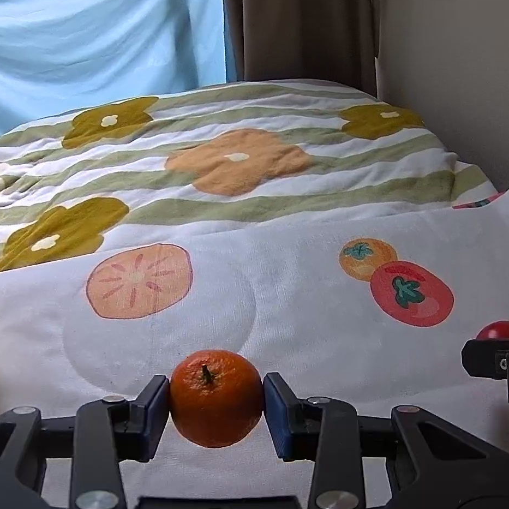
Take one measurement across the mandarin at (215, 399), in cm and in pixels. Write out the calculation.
Physical span ≈ 3.5 cm
Endpoints: (214, 349), (217, 447)
Span in pixels = √((217 - 214)² + (447 - 349)²) = 98 px
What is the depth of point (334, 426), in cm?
9.2
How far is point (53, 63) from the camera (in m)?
1.230
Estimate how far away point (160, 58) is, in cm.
130.3
